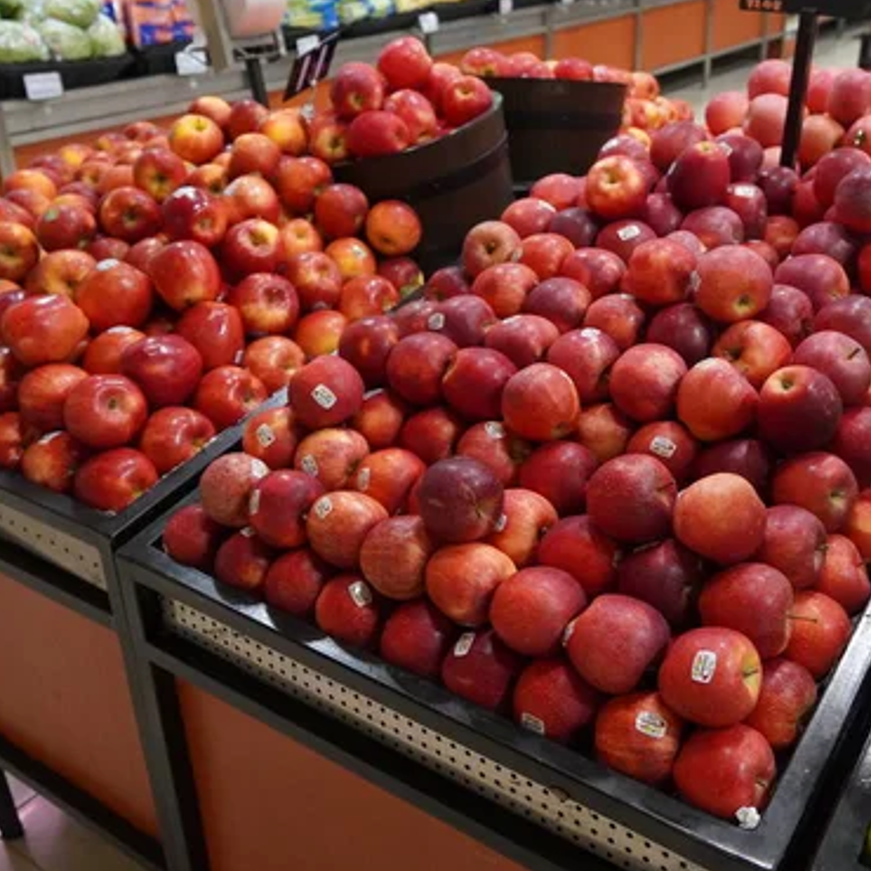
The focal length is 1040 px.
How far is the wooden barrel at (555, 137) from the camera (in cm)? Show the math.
Edges: (489, 85), (626, 86)
Physical size ≈ 36.8 cm
Size in the image = √((626 − 489)² + (86 − 85)²) = 137 px
Distance = focal length × physical size / size in the image = 1040 × 36.8 / 137 = 279.4 cm
